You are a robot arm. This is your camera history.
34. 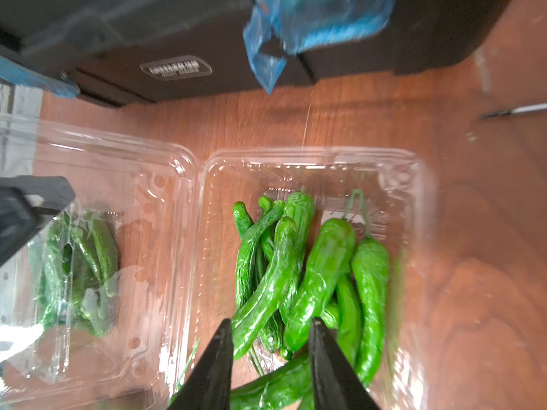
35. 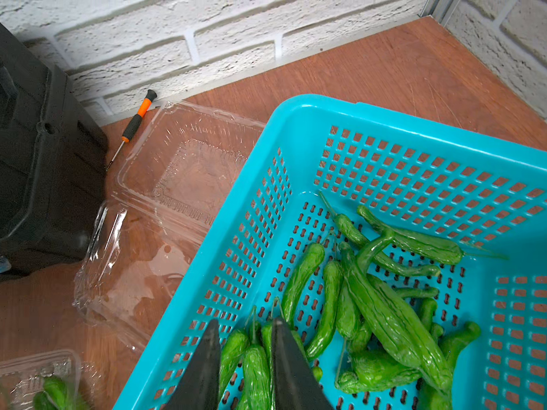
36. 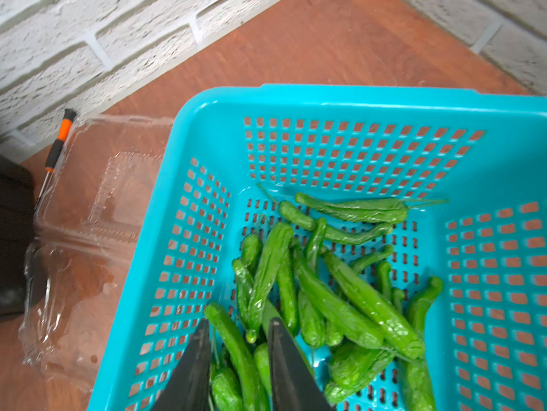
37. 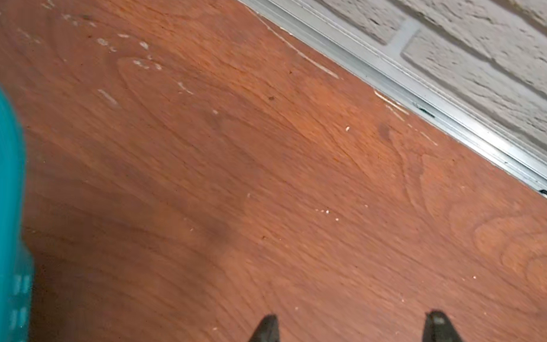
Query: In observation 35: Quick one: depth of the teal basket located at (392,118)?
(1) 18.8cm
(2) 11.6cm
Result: 1
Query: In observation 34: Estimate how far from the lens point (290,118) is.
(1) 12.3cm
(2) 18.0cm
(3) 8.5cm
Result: 2
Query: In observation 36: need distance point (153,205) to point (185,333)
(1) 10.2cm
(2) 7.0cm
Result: 1
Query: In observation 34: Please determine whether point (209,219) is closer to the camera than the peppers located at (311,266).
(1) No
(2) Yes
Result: 1
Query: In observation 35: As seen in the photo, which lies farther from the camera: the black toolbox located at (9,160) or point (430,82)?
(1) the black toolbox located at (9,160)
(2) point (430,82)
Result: 2
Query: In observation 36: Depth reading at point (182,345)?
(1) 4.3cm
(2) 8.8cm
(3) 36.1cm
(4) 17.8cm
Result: 4
